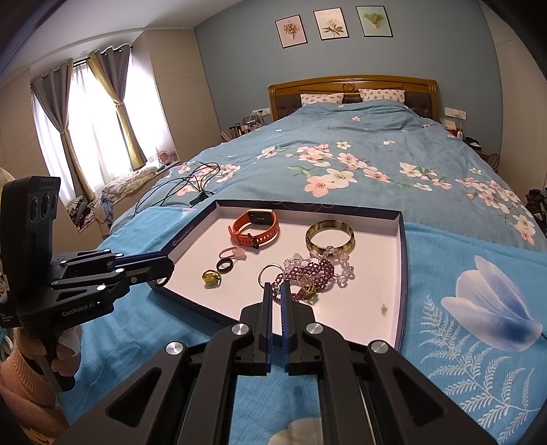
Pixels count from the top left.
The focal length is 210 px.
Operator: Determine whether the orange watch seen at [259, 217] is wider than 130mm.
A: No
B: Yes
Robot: A
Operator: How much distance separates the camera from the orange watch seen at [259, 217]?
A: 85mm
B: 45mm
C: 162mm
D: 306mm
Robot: D
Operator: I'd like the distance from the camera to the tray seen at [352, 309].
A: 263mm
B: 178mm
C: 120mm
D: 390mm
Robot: B
